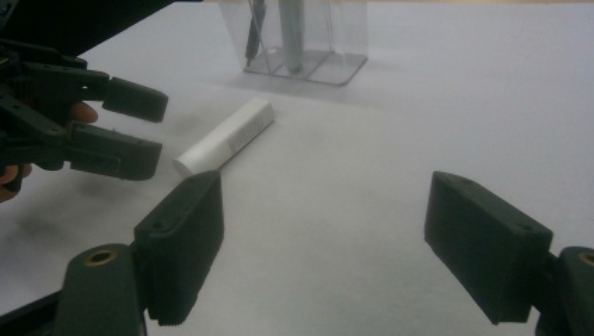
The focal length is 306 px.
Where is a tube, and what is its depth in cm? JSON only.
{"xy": [227, 136], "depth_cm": 22.7}
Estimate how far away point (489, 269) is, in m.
0.072
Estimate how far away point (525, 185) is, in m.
0.174
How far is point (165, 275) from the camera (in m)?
0.066
